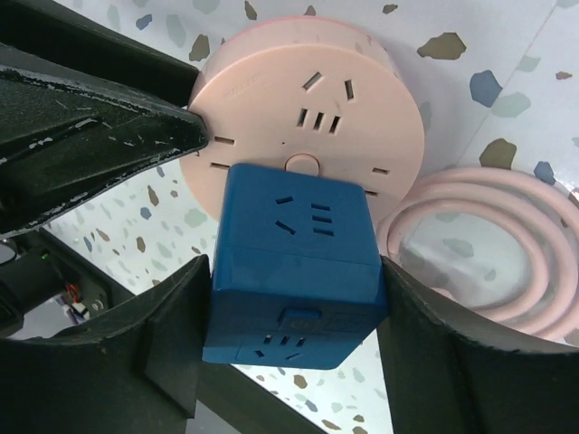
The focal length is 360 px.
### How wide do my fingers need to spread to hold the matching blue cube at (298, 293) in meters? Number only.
0.056

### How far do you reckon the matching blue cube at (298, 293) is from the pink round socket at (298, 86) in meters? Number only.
0.070

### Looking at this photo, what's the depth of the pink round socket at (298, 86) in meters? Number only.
0.122

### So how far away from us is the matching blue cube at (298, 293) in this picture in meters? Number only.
0.110

